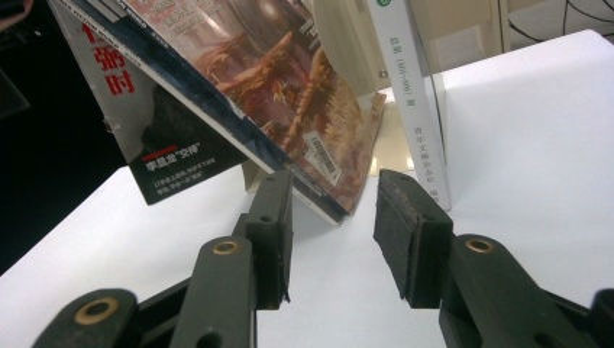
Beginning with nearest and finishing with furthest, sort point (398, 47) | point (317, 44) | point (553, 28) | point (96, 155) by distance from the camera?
point (398, 47) → point (317, 44) → point (96, 155) → point (553, 28)

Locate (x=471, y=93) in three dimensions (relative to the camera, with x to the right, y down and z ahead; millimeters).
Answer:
(170, -84, 324)

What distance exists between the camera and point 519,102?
0.280 m

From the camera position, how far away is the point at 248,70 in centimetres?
23.7

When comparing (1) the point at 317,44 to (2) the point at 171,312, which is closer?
(2) the point at 171,312

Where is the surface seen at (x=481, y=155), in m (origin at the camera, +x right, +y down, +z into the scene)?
(0.139, -0.015, 0.249)

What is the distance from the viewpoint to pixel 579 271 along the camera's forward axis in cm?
15.7

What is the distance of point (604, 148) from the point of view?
206 mm

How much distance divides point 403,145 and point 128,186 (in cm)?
48.4

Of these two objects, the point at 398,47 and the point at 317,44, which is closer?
the point at 398,47

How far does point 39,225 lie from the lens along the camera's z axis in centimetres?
119.6

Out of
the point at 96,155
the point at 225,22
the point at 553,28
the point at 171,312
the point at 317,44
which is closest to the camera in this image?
the point at 171,312

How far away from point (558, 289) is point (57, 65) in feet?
5.615

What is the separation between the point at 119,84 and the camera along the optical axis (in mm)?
249

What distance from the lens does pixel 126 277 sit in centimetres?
33.1

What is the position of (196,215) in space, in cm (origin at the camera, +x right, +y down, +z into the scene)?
(-13.0, 4.8, 37.1)

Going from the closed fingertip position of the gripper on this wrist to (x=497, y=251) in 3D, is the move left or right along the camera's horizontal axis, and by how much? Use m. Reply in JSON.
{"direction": "right", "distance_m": 0.032}

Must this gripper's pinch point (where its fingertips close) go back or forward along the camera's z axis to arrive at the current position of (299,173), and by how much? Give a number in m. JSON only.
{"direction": "forward", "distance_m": 0.125}

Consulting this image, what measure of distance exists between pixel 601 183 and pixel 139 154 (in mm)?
328

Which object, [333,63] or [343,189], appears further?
[333,63]

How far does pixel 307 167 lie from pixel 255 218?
0.554ft

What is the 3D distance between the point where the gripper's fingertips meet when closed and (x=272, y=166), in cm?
12.2

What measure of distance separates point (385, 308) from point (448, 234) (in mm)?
131

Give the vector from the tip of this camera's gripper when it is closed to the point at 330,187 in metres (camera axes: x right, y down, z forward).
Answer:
(0.010, 0.004, 0.138)

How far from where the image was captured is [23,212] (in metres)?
1.162

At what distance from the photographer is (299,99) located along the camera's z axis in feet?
0.871

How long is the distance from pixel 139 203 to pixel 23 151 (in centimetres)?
109.4
